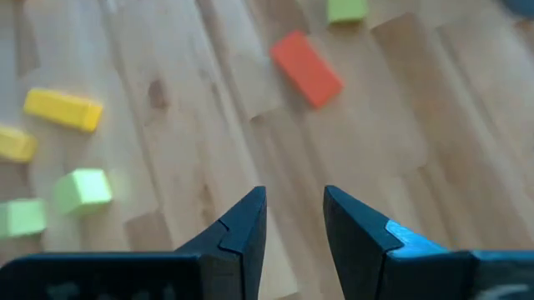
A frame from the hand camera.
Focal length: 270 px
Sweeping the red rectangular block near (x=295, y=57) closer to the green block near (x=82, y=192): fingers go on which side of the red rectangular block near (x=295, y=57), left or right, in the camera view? right
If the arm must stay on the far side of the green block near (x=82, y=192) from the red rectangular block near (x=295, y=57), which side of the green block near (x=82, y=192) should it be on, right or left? left
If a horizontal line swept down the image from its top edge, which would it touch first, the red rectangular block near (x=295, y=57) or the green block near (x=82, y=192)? the red rectangular block
